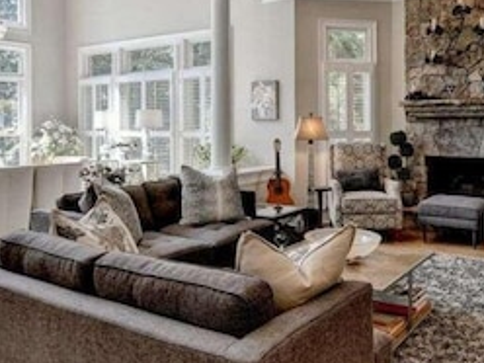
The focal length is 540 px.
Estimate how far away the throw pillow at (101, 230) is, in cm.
257.6
